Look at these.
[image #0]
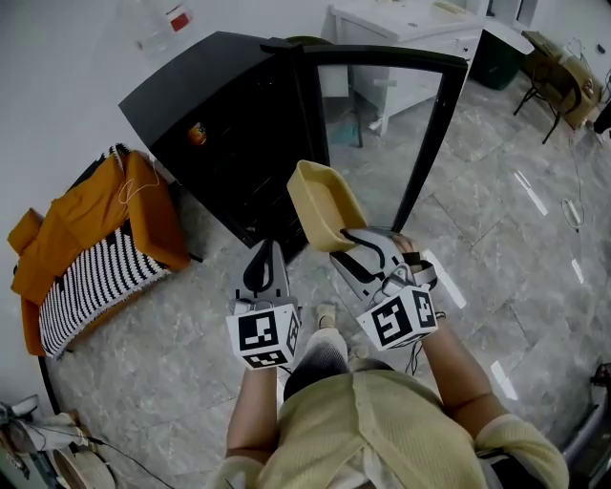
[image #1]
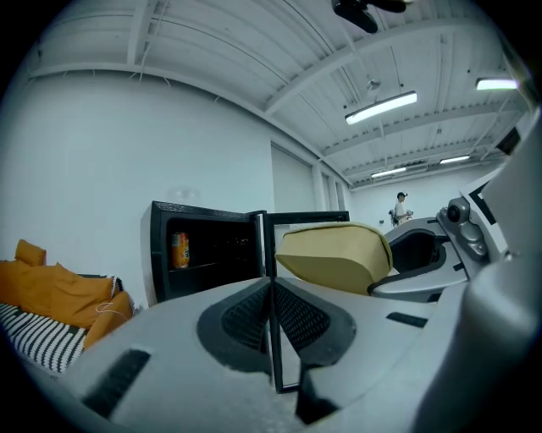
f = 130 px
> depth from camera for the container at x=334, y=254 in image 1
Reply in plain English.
11.2 cm, roughly.
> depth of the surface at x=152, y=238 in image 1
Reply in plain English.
20.4 cm or so.
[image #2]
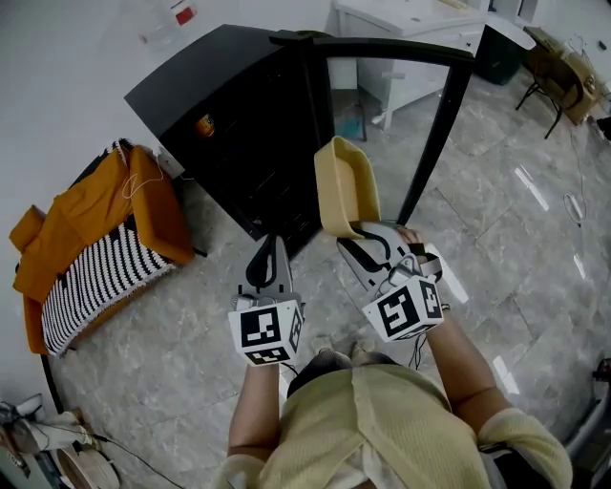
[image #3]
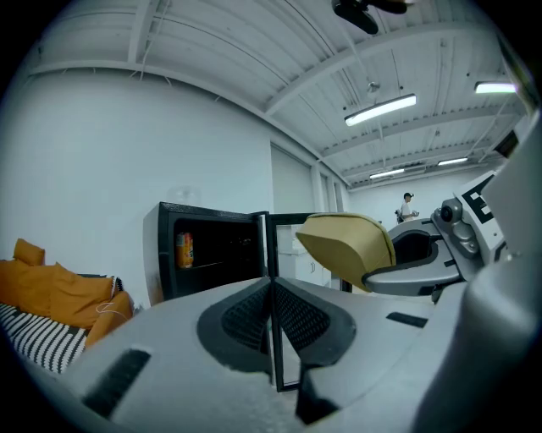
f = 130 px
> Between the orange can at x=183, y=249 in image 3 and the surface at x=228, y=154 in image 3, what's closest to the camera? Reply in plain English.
The orange can at x=183, y=249 in image 3 is the nearer one.
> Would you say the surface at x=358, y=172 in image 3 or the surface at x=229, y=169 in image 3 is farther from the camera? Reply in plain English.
The surface at x=358, y=172 in image 3, I'd say.
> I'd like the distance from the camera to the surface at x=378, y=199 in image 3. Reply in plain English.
384.6 cm, roughly.
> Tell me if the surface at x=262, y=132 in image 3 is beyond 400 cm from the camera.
nope
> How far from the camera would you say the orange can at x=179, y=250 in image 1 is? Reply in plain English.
Around 33.3 cm.
